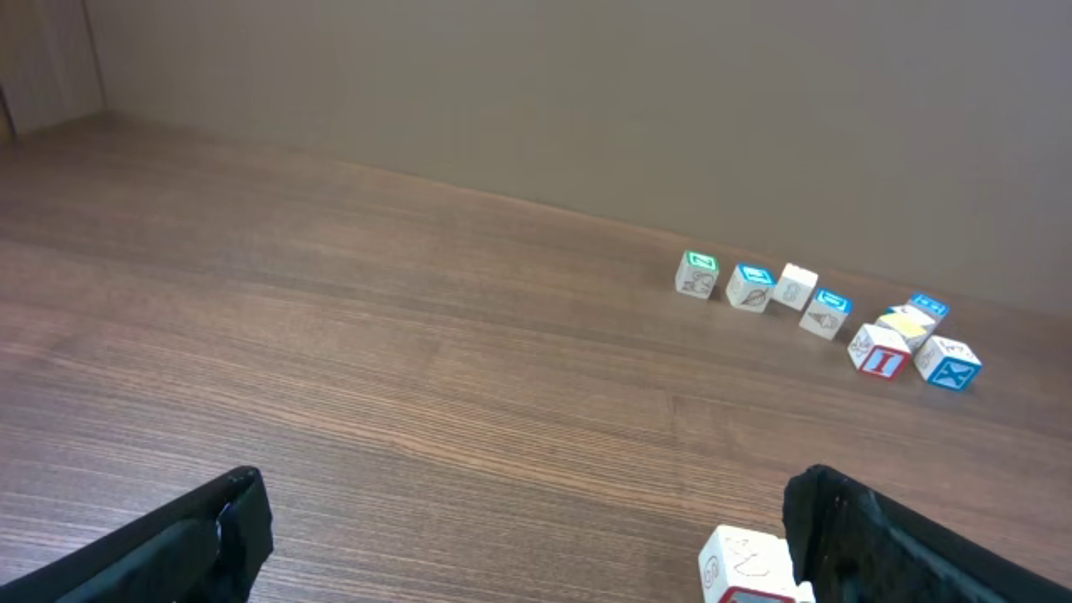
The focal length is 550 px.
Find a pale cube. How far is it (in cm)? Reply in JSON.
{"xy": [697, 270], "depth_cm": 49.1}
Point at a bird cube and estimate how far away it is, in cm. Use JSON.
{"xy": [947, 360], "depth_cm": 44.2}
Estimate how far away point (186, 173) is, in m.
0.52
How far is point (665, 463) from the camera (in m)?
0.32
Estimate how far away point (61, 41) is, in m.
0.55
